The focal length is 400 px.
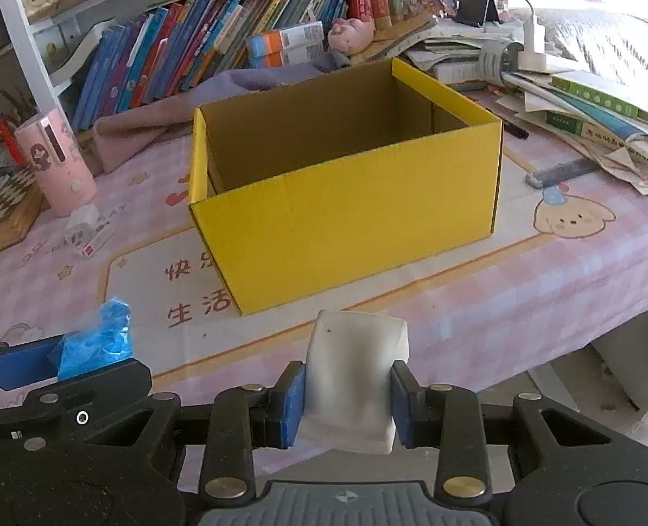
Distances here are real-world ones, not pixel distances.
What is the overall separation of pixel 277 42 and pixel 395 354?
2.401ft

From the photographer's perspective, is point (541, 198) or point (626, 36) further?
point (626, 36)

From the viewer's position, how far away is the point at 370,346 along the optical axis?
14.0cm

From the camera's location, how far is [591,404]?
0.883 metres

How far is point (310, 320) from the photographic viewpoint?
1.075ft

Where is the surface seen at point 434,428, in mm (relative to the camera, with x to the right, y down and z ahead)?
(26, 39, 89)

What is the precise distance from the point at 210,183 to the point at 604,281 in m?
0.402

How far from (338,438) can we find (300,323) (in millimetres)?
198

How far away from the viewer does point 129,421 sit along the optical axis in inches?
3.00

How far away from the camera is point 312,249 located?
31.2 cm

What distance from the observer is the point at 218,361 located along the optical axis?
313mm

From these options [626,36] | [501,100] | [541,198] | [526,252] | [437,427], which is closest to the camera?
[437,427]

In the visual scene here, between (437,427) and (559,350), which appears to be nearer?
(437,427)

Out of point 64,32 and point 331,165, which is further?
point 64,32

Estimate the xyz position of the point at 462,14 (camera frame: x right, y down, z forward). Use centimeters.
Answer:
(27.6, -51.2, 68.2)

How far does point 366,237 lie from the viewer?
32.0 centimetres

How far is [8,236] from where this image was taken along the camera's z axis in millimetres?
525

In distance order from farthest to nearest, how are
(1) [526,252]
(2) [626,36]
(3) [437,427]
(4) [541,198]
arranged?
(2) [626,36]
(4) [541,198]
(1) [526,252]
(3) [437,427]

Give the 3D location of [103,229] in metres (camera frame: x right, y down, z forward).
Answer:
(-0.302, -0.047, 0.495)

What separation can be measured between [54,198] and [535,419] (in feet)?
2.213

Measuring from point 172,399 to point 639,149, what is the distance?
53.0cm

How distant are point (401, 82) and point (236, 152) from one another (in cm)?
21.1

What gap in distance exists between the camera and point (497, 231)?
1.194 feet
